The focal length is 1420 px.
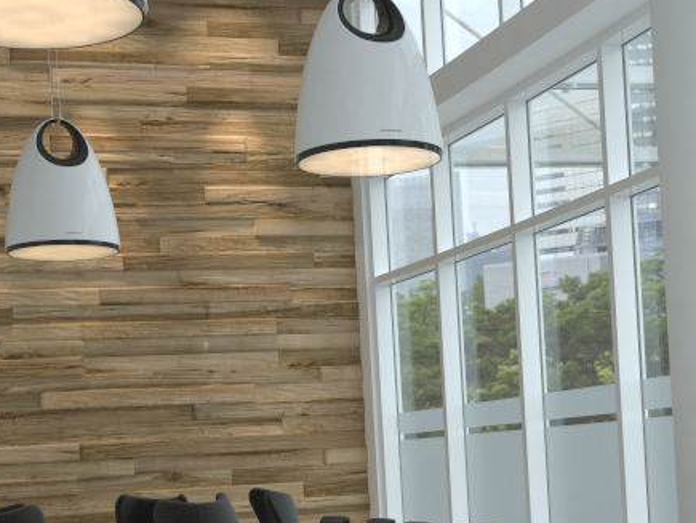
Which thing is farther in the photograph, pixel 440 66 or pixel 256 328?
pixel 256 328

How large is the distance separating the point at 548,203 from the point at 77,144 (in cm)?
374

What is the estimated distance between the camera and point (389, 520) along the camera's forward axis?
8.27 m

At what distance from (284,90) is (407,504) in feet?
14.5

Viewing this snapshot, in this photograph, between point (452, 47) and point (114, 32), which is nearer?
point (114, 32)

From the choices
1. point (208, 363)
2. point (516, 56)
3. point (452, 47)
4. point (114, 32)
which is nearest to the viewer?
point (114, 32)

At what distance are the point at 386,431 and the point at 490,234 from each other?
3096 millimetres

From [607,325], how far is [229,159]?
5.43m

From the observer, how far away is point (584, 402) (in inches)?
429

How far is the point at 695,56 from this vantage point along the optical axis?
788 cm

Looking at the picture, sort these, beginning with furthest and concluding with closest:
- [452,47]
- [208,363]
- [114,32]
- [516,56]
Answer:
1. [208,363]
2. [452,47]
3. [516,56]
4. [114,32]

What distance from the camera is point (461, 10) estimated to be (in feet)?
43.1

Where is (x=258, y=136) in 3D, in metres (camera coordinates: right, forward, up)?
(-0.91, 14.86, 1.25)

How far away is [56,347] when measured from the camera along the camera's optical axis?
14034 mm

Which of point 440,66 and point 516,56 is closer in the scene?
point 516,56

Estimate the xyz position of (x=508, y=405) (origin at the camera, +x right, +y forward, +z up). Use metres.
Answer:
(1.38, 12.17, -1.24)

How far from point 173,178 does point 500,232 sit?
4036 mm

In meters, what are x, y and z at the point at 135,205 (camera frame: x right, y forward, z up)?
(-2.11, 14.45, 0.54)

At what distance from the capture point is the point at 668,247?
7.96 m

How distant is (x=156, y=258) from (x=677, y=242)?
24.7ft

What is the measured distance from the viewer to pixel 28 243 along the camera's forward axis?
10979 millimetres

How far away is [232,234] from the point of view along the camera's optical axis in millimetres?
14662

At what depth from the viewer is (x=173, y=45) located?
14.8 meters
